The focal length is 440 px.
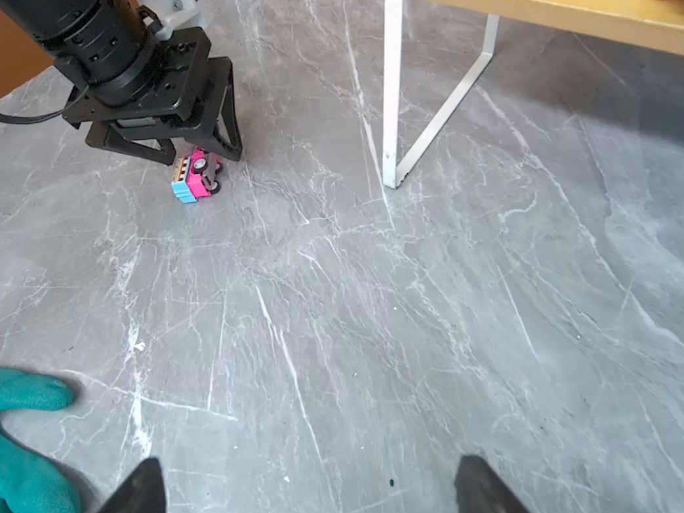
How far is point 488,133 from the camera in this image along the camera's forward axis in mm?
402

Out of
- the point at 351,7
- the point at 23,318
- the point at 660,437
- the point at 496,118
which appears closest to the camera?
the point at 660,437

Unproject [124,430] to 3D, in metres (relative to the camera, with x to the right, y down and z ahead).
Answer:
(-0.140, 0.103, 0.282)

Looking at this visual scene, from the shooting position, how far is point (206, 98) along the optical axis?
291 mm

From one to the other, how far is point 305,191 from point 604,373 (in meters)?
0.244

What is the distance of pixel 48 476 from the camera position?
257 millimetres

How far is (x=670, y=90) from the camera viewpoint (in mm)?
414

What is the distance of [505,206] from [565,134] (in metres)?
0.099

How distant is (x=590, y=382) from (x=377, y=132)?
252mm

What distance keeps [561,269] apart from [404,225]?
112 mm

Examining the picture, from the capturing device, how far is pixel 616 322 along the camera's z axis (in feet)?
0.987

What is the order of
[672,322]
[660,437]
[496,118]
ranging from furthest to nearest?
[496,118], [672,322], [660,437]

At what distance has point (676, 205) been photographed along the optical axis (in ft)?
1.136

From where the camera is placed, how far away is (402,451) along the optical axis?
0.875 ft

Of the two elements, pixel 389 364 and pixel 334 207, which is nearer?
pixel 389 364

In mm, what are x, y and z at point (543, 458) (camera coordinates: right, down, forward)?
(110, 103, 261)

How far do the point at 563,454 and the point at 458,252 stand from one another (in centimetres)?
13.4

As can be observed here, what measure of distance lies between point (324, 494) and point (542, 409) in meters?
0.135

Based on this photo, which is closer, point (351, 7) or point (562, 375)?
point (562, 375)

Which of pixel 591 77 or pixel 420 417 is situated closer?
pixel 420 417

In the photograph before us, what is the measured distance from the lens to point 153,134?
28.7cm

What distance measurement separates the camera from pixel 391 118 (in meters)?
0.316

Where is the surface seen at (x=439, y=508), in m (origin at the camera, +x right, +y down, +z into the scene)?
(0.051, 0.125, 0.251)
